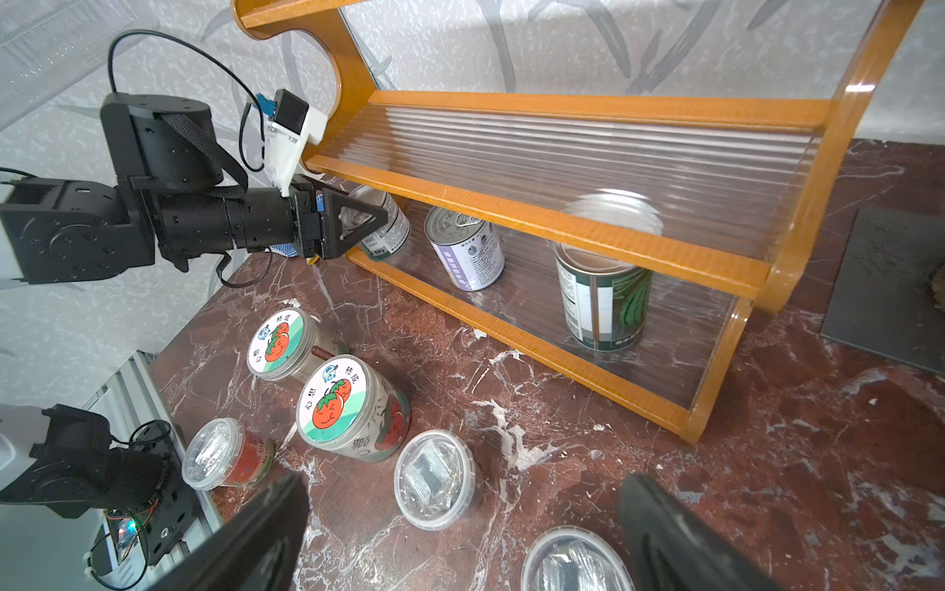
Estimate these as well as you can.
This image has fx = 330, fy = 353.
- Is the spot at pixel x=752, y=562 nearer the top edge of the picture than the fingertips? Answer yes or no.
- no
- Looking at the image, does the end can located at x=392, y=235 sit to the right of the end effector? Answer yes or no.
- no
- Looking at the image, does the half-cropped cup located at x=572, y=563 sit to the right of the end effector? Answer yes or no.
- yes
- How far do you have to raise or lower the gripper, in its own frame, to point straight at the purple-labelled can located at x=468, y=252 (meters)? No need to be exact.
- 0.03 meters down
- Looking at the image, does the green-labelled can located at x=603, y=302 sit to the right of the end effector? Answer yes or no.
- yes
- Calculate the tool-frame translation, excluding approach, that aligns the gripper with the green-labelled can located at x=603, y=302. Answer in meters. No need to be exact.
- 0.11 meters right; 0.03 meters down
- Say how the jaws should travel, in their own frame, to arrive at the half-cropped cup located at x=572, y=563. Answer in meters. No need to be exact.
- 0.07 meters right; 0.15 meters down; 0.06 meters forward
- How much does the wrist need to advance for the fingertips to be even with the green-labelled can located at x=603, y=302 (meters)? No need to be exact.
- around 0.16 meters
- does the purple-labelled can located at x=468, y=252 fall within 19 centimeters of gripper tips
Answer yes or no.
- no
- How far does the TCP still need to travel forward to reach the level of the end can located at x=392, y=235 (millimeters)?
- around 347 millimeters
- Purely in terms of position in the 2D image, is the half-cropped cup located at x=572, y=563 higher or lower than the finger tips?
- lower
